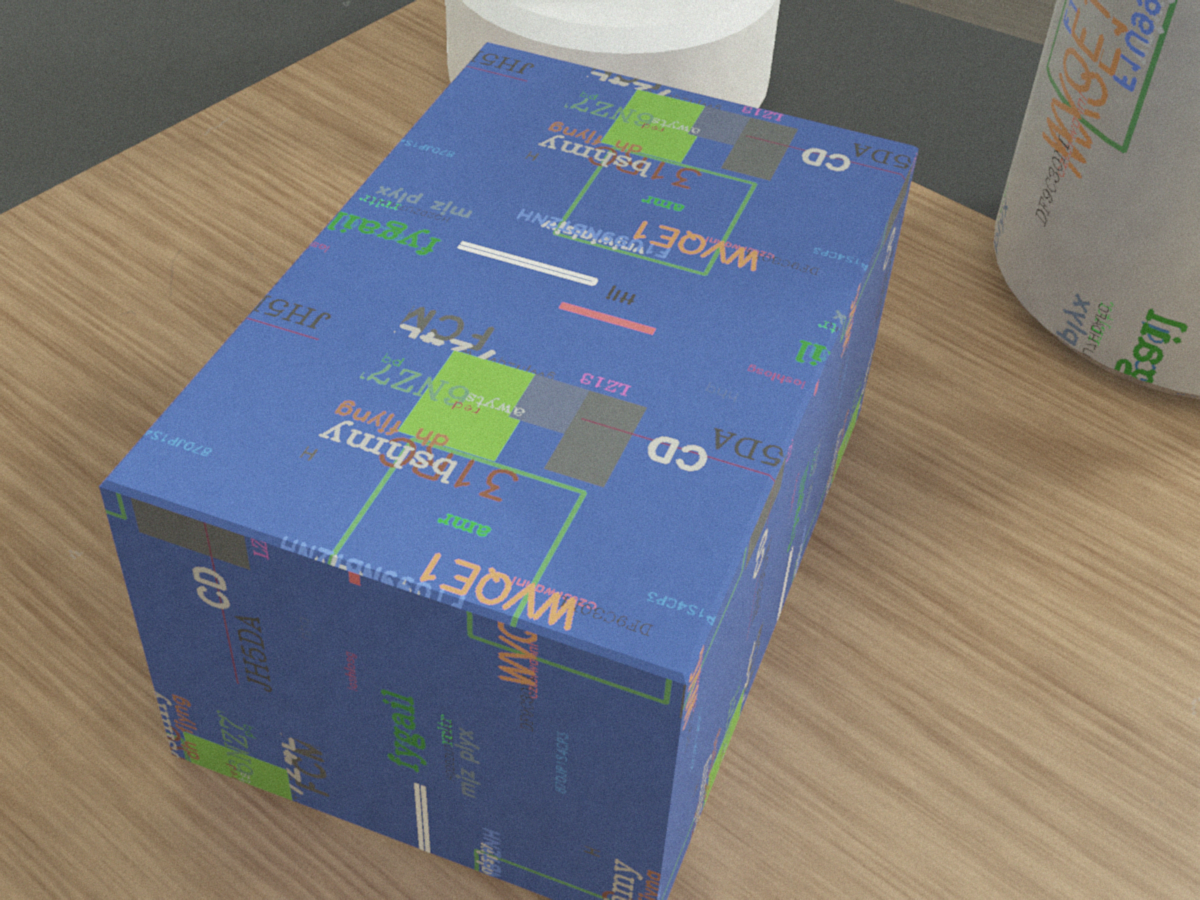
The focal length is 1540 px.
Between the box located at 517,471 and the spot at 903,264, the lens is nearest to the box located at 517,471.
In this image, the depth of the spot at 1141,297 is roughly 29.3 cm.
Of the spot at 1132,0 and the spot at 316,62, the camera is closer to the spot at 1132,0.
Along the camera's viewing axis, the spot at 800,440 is 21.8 cm out.
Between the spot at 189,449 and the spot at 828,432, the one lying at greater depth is the spot at 828,432.
